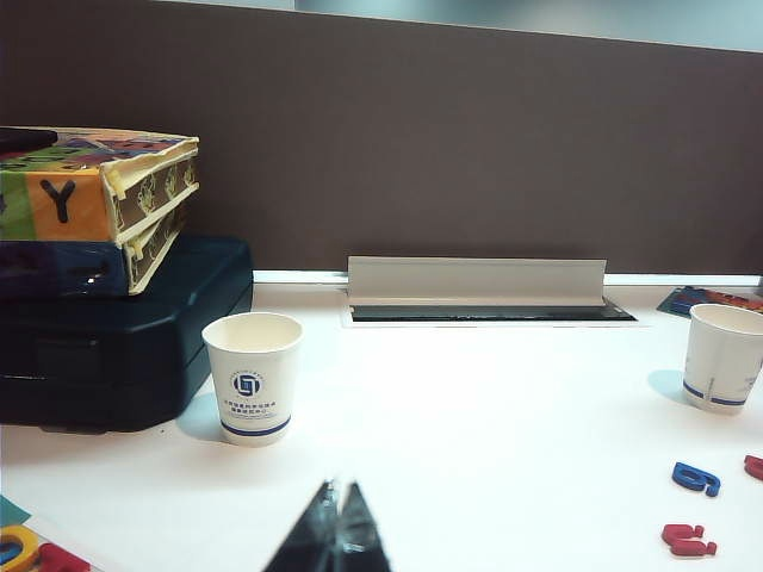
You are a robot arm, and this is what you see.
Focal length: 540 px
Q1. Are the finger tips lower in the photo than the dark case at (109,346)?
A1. yes

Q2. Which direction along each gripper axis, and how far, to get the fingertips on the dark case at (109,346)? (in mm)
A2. left 200 millimeters; down 151 millimeters; forward 261 millimeters

